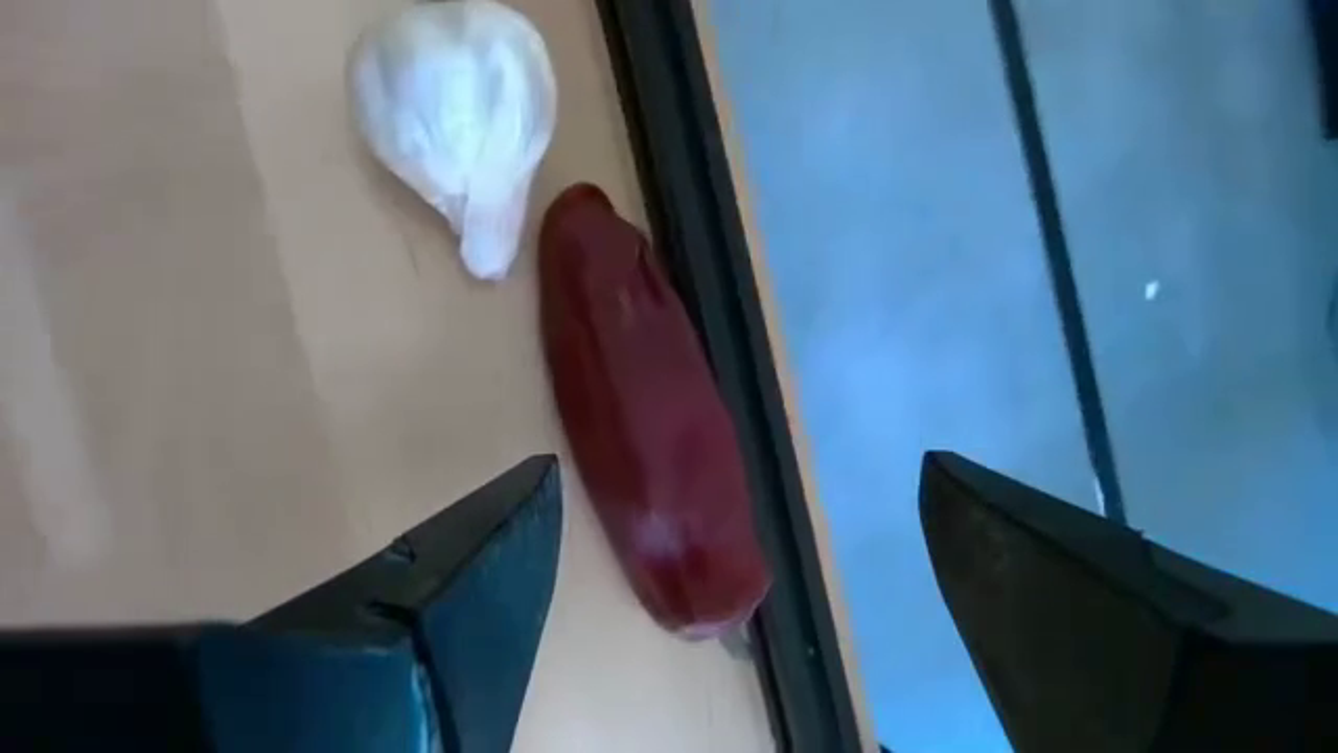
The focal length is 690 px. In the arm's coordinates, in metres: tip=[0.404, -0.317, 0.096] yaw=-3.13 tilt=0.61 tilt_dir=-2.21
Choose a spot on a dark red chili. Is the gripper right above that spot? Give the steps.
Dark red chili: at (651, 471)
Going straight down, the gripper lands at: (587, 478)
Gap right in the image ~ 0.013 m
Gap up in the image ~ 0.002 m
Image right, in the arm's axes = (cos(yaw), sin(yaw)) = (cos(-3.13), sin(-3.13)) = (-1.000, -0.012)
Image up, in the arm's axes = (-sin(yaw), cos(yaw)) = (0.012, -1.000)
Move = gap right * image right + gap up * image up = 0.013 * (-1.000, -0.012) + 0.002 * (0.012, -1.000) = (-0.013, -0.002) m
New position = tip + move = (0.404, -0.317) + (-0.013, -0.002) = (0.391, -0.319) m
Length of the move = sqrt((-0.013)**2 + (-0.002)**2) = 0.013 m
Lined up (within 0.02 m)? 0.013 < 0.02, so yes
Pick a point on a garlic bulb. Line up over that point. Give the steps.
Garlic bulb: at (463, 116)
Going straight down, the gripper lands at: (587, 478)
Gap right in the image ~ -0.038 m
Gap up in the image ~ 0.082 m
Image right, in the arm's axes = (cos(yaw), sin(yaw)) = (cos(-3.13), sin(-3.13)) = (-1.000, -0.012)
Image up, in the arm's axes = (-sin(yaw), cos(yaw)) = (0.012, -1.000)
Move = gap right * image right + gap up * image up = -0.038 * (-1.000, -0.012) + 0.082 * (0.012, -1.000) = (0.039, -0.082) m
New position = tip + move = (0.404, -0.317) + (0.039, -0.082) = (0.443, -0.399) m
Length of the move = sqrt(0.039**2 + (-0.082)**2) = 0.091 m
Lined up before the move (within 0.02 m)? 0.091 >= 0.02, so no
